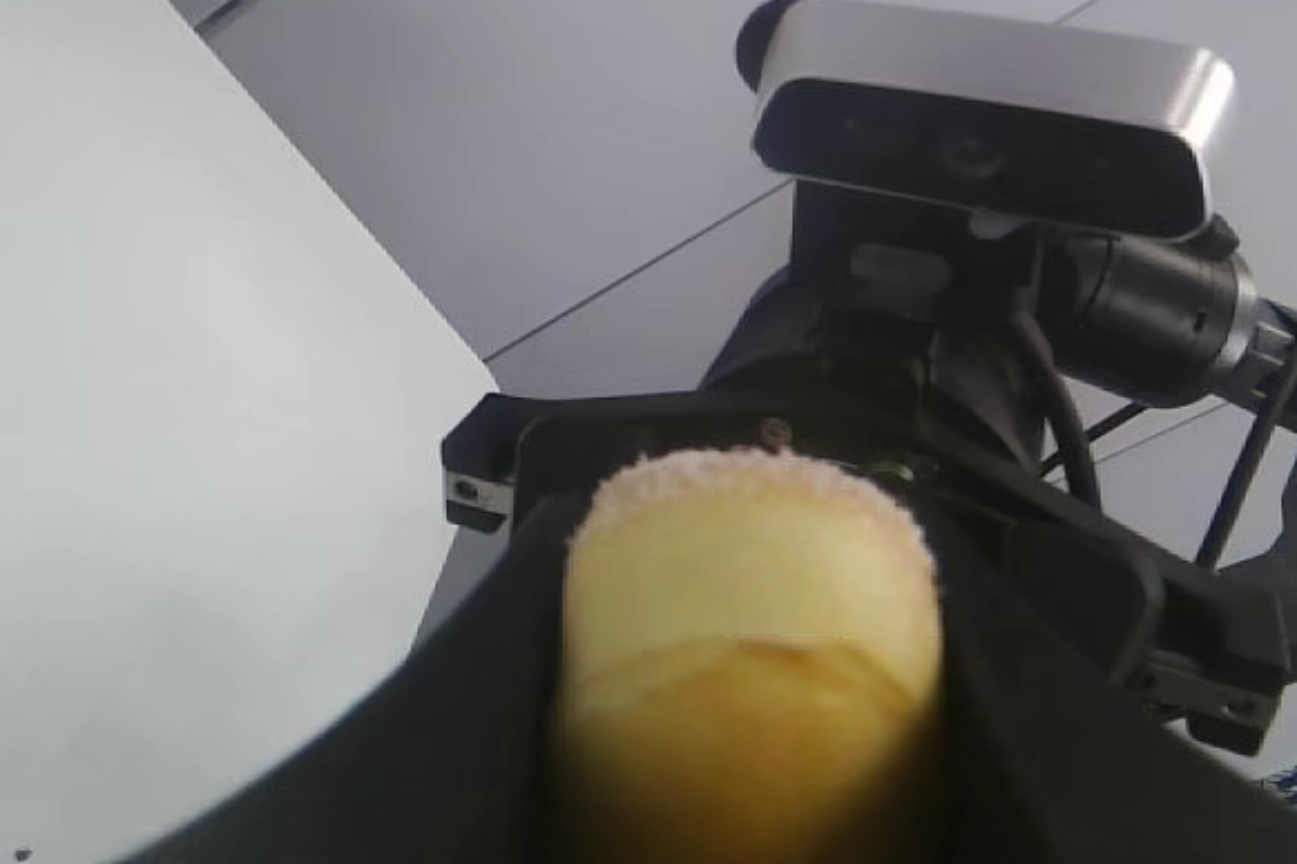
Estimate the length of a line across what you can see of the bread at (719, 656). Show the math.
True size ≈ 2.9 cm
Endpoints: (563, 656), (940, 656)
Size in pixels = 940 - 563 = 377 px
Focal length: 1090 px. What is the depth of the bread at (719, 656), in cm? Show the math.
Distance = focal length · true size / size in pixels = 1090 · 2.9 / 377 = 8.4 cm
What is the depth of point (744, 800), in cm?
7.8
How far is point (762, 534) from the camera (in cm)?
8.4
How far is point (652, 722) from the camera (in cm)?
7.8
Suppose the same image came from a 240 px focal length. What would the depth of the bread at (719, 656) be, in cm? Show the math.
Distance = focal length · true size / size in pixels = 240 · 2.9 / 377 = 1.8 cm
